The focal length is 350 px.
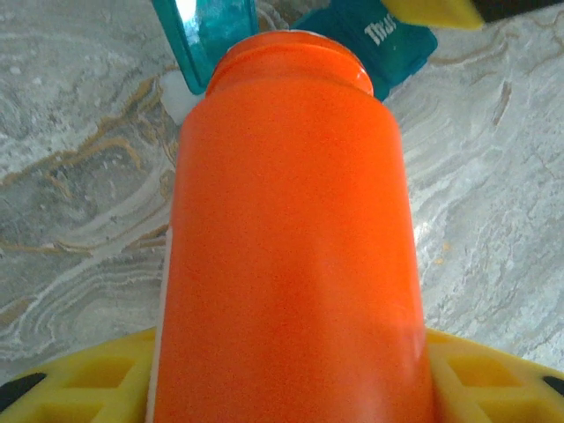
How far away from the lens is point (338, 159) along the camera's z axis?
2.51 inches

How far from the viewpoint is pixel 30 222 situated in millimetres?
113

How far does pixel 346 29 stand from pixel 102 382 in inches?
4.87

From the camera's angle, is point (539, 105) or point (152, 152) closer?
point (152, 152)

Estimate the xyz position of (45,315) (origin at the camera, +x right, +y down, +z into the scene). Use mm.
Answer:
(-80, 34, 113)

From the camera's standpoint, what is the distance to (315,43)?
74 millimetres

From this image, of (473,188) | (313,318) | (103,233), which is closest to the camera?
(313,318)

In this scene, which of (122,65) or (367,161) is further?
(122,65)

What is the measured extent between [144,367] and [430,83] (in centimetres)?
15.7

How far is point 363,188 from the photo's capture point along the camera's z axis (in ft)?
0.212

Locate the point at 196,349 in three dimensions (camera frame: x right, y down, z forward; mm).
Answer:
(-14, 22, 55)

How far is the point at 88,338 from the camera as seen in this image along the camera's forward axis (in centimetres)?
11.6

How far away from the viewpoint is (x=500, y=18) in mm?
93

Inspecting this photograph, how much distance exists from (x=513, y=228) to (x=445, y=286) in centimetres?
4.8

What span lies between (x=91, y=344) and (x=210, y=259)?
0.284ft

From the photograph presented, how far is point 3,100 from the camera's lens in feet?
0.366

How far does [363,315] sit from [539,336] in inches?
6.52

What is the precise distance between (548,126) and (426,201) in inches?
3.34

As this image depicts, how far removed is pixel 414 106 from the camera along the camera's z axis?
0.154m

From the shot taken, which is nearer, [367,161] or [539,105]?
[367,161]

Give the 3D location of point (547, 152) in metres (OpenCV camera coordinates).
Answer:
(0.133, -0.030, 0.175)

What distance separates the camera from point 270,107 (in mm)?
65

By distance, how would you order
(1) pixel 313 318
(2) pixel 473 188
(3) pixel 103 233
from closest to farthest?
(1) pixel 313 318 → (3) pixel 103 233 → (2) pixel 473 188
